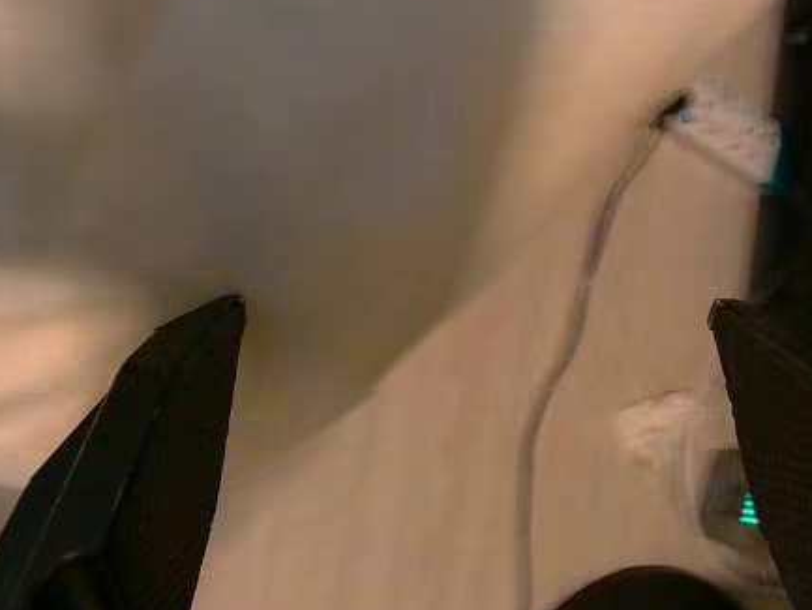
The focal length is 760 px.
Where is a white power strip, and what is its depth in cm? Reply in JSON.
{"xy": [715, 122], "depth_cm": 71.6}
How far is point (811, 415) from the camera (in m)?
0.084
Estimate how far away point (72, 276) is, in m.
0.104
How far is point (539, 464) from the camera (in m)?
0.606
